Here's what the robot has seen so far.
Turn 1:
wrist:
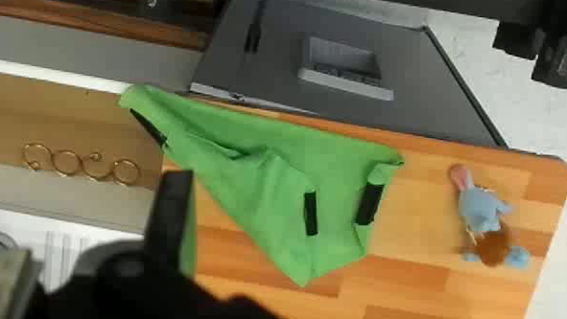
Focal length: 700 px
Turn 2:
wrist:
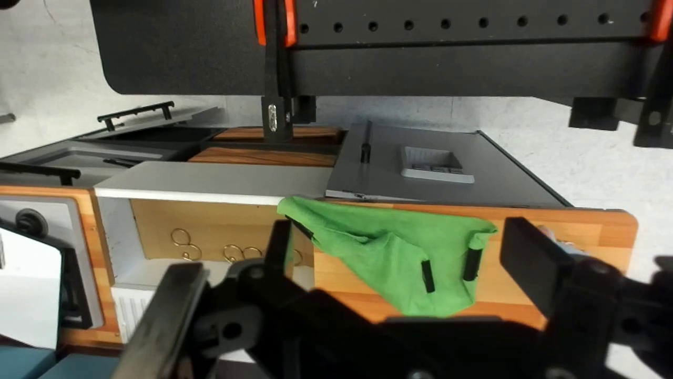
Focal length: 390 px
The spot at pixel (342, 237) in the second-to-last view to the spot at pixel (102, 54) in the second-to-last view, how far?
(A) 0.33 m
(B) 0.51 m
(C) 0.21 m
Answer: A
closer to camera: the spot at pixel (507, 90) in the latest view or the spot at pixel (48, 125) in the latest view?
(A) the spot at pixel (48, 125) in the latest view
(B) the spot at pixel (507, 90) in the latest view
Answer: B
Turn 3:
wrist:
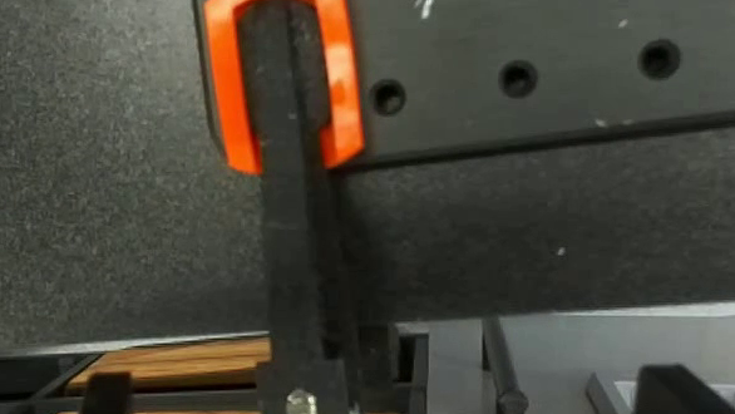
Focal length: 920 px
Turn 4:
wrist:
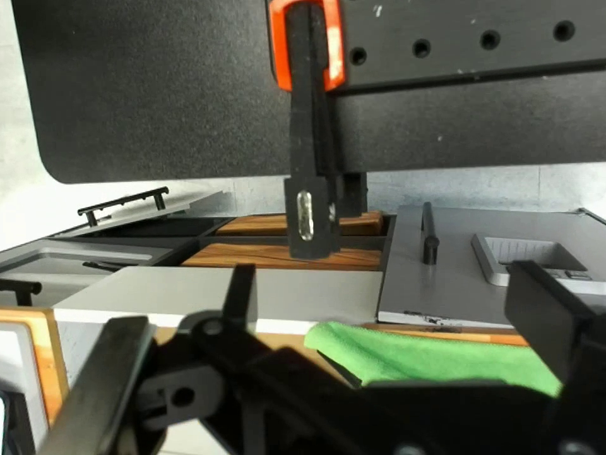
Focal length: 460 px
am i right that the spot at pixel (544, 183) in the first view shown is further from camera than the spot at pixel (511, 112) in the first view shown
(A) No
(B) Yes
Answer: A
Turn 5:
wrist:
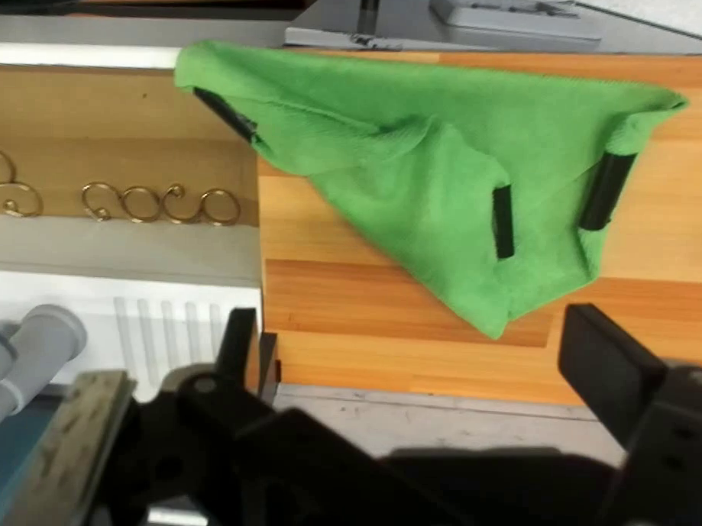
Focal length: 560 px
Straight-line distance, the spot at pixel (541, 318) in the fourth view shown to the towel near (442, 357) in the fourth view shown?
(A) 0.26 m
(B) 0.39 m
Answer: A
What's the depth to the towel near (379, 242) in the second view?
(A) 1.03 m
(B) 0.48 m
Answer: B
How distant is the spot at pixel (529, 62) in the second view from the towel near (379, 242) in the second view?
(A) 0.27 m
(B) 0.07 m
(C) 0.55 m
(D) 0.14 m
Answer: A
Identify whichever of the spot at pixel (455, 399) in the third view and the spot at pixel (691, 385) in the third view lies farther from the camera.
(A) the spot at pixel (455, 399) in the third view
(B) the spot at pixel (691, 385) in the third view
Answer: A
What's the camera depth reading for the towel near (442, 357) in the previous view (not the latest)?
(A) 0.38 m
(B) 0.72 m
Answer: A
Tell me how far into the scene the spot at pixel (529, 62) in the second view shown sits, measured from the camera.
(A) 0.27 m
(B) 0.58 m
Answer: A
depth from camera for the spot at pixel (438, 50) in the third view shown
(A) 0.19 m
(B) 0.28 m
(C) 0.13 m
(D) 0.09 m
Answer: A
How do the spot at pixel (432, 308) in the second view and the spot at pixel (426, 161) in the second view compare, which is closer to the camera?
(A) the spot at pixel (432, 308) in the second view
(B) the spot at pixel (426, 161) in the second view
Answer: A
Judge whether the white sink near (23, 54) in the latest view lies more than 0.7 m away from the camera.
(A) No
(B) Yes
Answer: A
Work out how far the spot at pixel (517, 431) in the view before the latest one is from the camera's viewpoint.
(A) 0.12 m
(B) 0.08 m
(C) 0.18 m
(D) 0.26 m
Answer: B
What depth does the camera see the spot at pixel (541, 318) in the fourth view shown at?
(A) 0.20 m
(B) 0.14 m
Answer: B
